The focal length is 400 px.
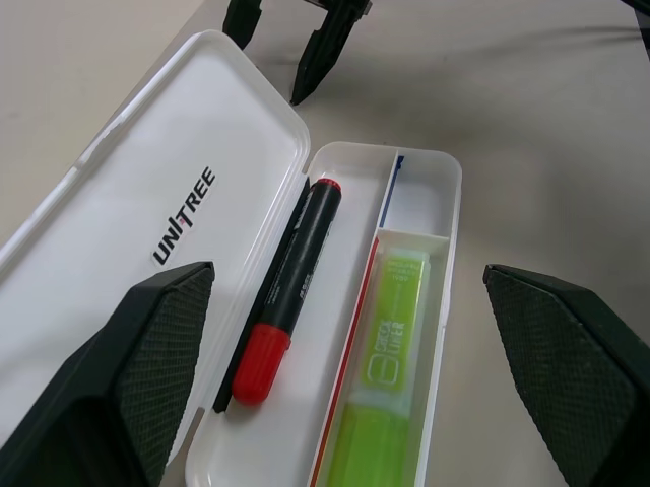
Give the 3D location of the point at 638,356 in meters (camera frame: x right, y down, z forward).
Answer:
(0.048, 0.017, 0.060)

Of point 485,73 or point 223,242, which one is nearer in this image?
point 223,242

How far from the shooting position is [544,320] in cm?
7.7

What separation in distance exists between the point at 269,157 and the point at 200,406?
0.385ft

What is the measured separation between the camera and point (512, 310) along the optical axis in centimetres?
9.1

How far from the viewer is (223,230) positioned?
0.169 metres

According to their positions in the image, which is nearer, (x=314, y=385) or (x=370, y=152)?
(x=314, y=385)

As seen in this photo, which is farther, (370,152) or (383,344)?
(370,152)

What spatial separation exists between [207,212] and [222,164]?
0.94 inches

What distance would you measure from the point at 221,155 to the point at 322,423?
117 millimetres

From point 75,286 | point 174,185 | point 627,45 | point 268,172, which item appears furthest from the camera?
point 627,45

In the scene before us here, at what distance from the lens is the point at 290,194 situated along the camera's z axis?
7.90 inches

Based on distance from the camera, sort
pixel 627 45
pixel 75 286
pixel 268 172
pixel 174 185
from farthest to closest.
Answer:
1. pixel 627 45
2. pixel 268 172
3. pixel 174 185
4. pixel 75 286

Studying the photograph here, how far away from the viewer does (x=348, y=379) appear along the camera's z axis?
0.500ft

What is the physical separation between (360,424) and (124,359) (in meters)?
0.102

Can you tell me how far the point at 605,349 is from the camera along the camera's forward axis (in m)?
0.062

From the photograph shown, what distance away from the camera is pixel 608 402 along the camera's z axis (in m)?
0.060

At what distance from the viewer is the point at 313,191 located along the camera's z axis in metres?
0.197

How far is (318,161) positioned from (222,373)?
4.97 inches

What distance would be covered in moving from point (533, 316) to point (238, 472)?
0.401 feet

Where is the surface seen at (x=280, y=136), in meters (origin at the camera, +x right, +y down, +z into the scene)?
(-0.023, -0.056, 0.208)

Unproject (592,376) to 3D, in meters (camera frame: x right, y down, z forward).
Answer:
(0.043, 0.022, 0.064)

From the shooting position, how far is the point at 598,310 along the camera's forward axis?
70 mm
